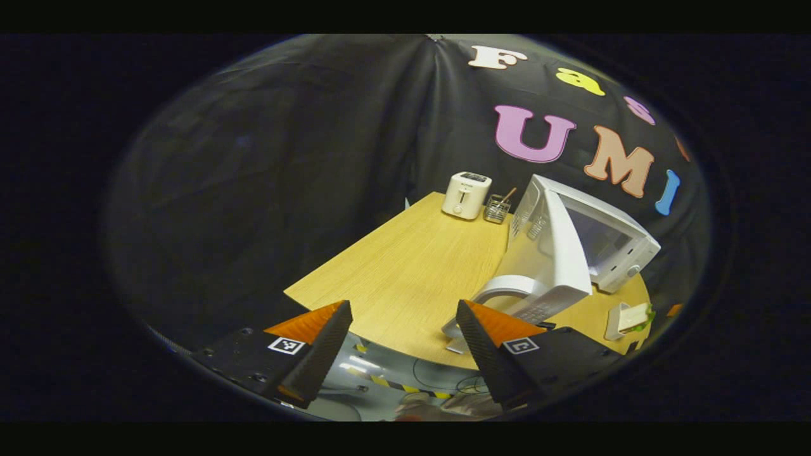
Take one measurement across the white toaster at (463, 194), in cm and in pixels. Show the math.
Actual size ≈ 13.0 cm
Edges: (446, 189), (484, 201)
Size in pixels = sqrt((484 - 446)^2 + (201 - 189)^2) = 40 px
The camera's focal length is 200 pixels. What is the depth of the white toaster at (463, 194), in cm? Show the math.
Distance = focal length * actual size / size in pixels = 200 * 13.0 / 40 = 65.0 cm
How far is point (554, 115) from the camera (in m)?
0.513
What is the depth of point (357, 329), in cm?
27.4
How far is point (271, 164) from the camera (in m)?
0.359
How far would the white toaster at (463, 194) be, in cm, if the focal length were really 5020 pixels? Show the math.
Distance = focal length * actual size / size in pixels = 5020 * 13.0 / 40 = 1631.5 cm
